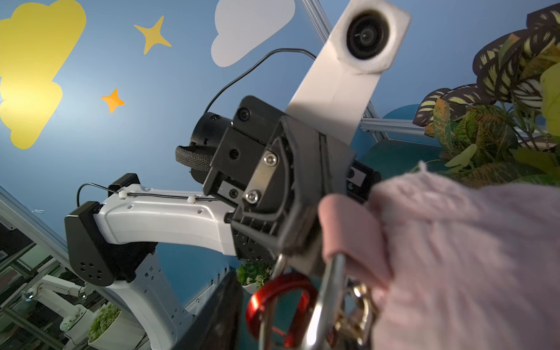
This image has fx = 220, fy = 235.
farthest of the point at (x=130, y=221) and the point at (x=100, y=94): point at (x=100, y=94)
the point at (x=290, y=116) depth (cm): 13.6
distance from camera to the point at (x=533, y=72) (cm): 23.8
